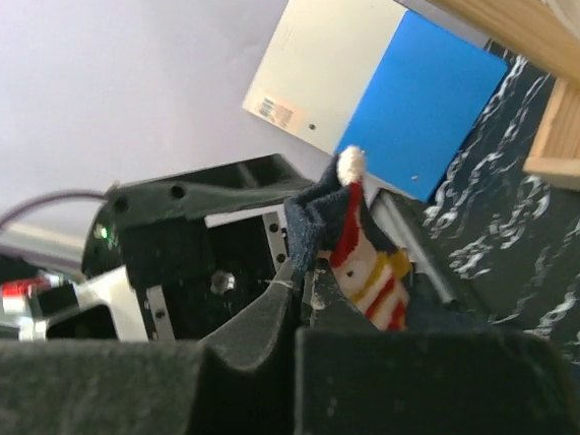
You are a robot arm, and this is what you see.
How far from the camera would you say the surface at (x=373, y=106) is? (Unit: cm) Estimated at 63 centimetres.
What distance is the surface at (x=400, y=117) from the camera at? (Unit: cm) I'd say 63 centimetres.
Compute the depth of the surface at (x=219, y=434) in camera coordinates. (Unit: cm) Depth: 4 centimetres.
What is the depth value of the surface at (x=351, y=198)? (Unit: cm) Roughly 15 centimetres from the viewpoint.
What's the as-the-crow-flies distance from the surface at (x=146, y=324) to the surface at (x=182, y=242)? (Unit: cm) Best guess: 5 centimetres.
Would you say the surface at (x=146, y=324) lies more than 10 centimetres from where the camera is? Yes.
